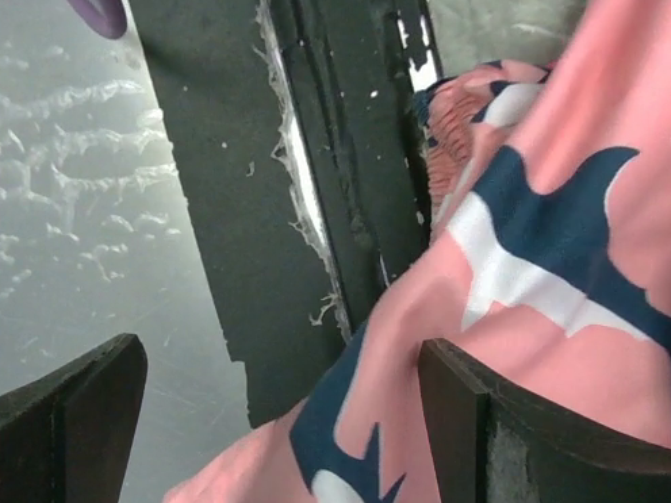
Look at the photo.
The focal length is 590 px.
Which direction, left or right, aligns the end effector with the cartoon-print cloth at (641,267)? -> Right.
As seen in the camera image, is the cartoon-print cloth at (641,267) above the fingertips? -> Yes.
